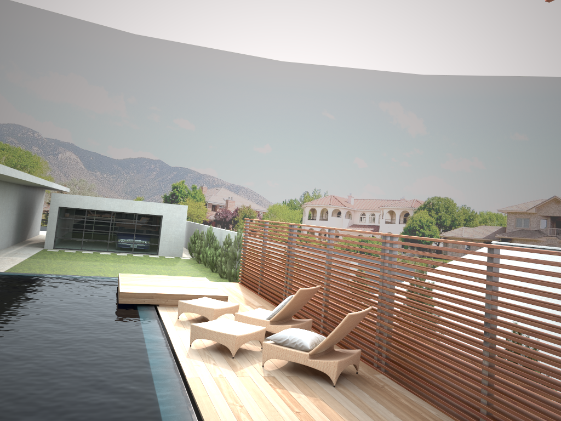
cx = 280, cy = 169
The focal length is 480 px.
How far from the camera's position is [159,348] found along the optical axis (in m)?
6.31

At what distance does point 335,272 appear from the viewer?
24.9 feet

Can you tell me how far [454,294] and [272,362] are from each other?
2493 mm

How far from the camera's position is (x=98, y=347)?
20.0 feet

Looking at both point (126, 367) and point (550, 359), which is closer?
point (550, 359)

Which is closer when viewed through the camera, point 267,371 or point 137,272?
point 267,371

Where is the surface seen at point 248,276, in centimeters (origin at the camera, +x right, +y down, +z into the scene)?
(-80, 272, 1234)

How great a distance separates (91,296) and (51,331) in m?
2.73

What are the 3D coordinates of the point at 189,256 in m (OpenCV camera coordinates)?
(-4.97, 4.77, 26.54)

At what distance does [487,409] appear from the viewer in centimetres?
437

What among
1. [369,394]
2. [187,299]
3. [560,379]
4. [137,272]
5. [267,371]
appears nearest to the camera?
[560,379]

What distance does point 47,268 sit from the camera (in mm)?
17026

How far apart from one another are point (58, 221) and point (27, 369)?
21.1m

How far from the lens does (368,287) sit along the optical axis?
674cm

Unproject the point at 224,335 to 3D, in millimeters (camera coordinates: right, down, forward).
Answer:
(-722, 2131, 6223)

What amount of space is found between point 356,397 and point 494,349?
156cm

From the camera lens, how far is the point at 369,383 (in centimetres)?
563

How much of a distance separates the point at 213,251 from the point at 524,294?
1232 cm

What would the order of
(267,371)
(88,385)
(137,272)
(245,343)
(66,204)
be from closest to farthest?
(88,385)
(267,371)
(245,343)
(137,272)
(66,204)

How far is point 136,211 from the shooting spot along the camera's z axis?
1002 inches

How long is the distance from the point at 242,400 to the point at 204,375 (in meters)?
0.78

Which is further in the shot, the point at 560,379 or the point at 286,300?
the point at 286,300

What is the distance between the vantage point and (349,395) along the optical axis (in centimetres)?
517
